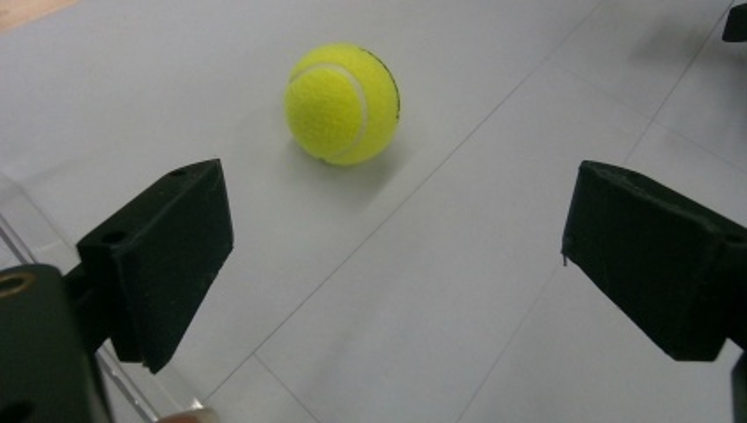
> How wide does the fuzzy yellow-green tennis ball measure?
6.0 cm
